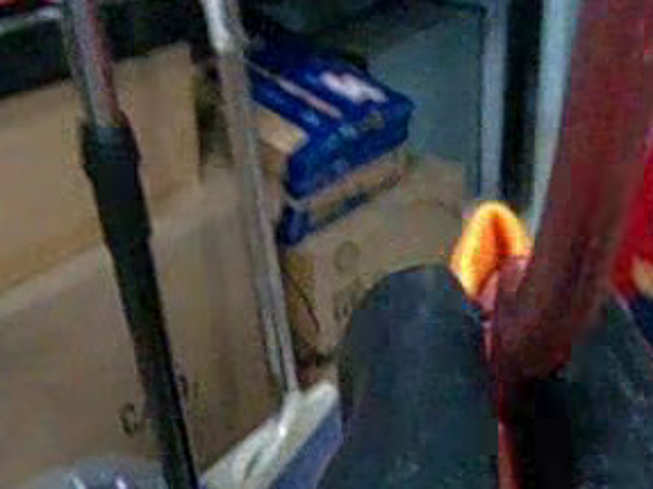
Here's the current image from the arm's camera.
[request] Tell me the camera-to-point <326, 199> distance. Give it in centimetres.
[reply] 128
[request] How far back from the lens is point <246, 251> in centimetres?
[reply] 122
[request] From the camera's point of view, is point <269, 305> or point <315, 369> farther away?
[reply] point <315, 369>
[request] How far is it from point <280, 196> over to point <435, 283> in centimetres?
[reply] 117
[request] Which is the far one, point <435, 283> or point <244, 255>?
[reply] point <244, 255>
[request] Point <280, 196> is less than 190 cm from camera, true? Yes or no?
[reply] yes
